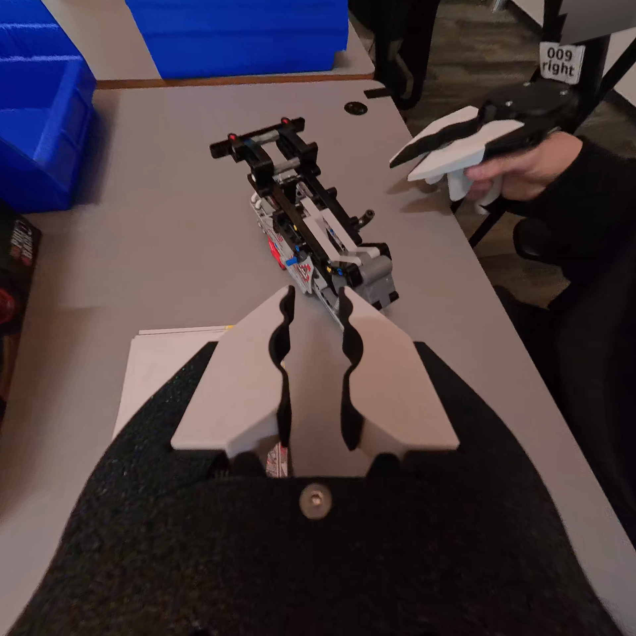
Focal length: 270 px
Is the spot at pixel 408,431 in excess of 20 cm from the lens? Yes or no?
no
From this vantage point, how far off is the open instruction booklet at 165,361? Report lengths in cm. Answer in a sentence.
The range from the camera to the open instruction booklet at 165,361 is 22.6 cm.
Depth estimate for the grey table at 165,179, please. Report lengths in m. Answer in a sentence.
The grey table at 165,179 has a depth from the camera of 0.315 m.
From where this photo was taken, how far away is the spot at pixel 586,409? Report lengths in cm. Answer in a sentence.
The spot at pixel 586,409 is at a depth of 23.8 cm.
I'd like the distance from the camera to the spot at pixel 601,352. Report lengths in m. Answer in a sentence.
Looking through the camera, the spot at pixel 601,352 is about 0.244 m away.
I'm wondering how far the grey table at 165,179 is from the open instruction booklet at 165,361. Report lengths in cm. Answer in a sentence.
The vector from the open instruction booklet at 165,361 to the grey table at 165,179 has a length of 22.6 cm.
